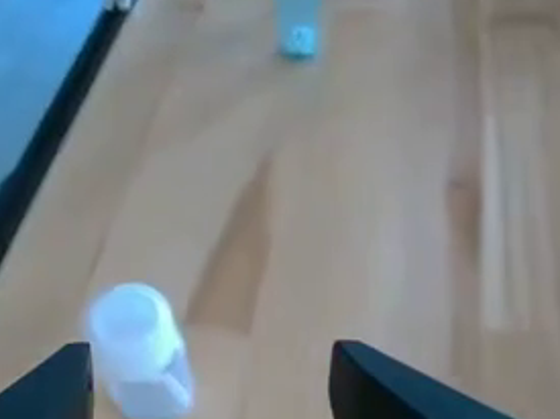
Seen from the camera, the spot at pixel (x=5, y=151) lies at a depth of 155.3 cm.
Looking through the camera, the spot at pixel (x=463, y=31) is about 42.3 cm away.
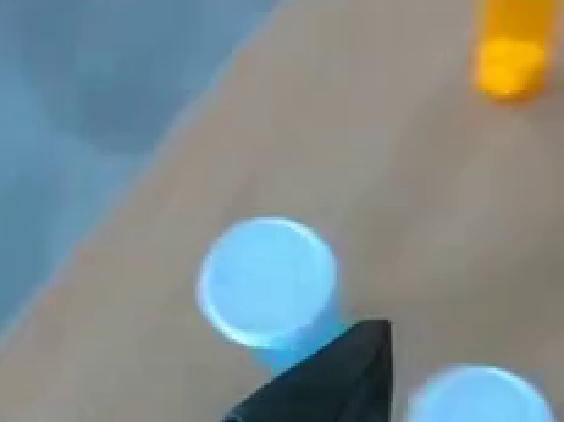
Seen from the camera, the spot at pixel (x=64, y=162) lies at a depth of 144.0 cm.
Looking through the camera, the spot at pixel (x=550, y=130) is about 23.3 cm away.
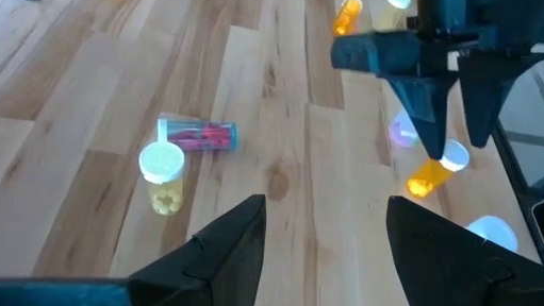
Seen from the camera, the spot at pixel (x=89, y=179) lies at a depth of 27.2 cm.
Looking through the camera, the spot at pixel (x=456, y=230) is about 7.8 cm away.
